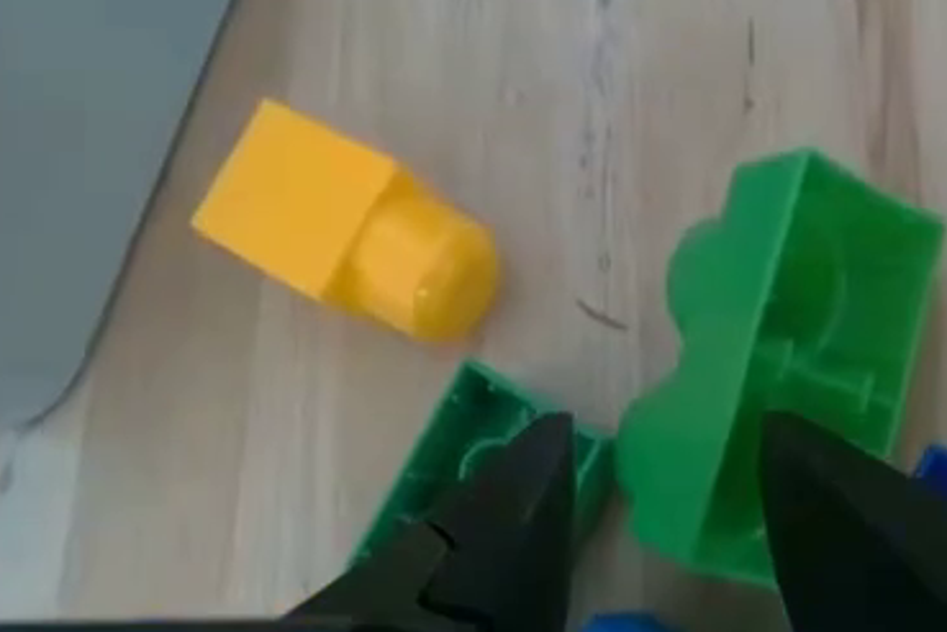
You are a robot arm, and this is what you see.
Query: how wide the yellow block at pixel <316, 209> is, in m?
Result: 0.031 metres
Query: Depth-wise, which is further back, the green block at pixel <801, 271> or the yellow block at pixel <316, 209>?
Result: the yellow block
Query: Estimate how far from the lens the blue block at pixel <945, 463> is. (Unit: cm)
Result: 13.0 centimetres
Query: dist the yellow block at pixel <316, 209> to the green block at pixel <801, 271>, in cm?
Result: 9.6 centimetres
